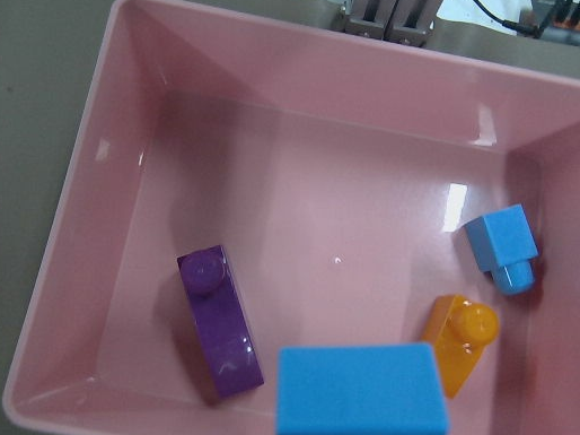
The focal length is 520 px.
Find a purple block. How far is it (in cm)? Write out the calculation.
Position in the image: (227, 346)
Opposite edges: (197, 251), (241, 391)
Size in the image = sqrt((241 - 197)^2 + (391 - 251)^2) = 147 px
True size ≈ 9.8 cm
Distance = focal length * true size / size in the image = 520 * 9.8 / 147 = 34.7 cm
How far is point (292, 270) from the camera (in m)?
0.39
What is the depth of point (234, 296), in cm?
34.0
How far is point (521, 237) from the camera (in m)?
0.37
